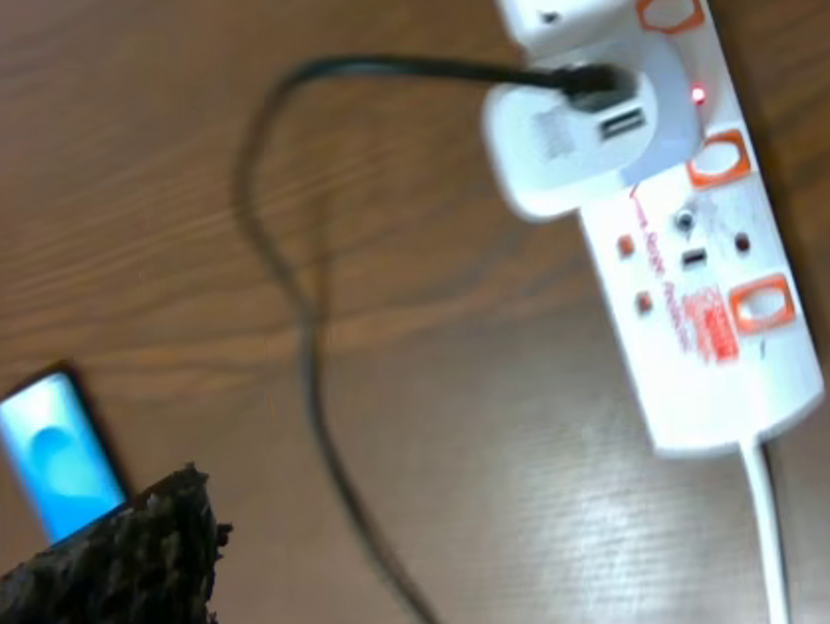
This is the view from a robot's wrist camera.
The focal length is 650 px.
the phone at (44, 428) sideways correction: Left by 286 millimetres
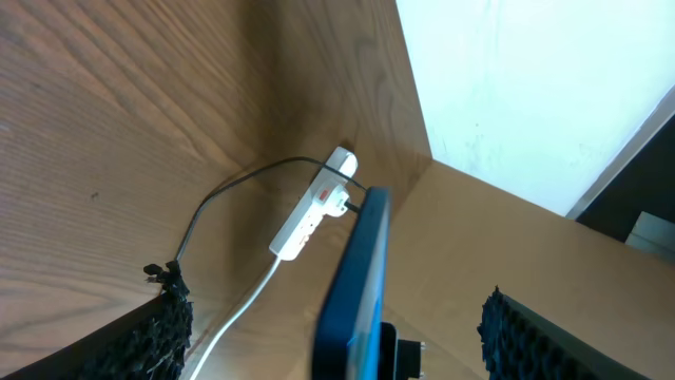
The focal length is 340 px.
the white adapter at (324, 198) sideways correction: Left by 25 millimetres
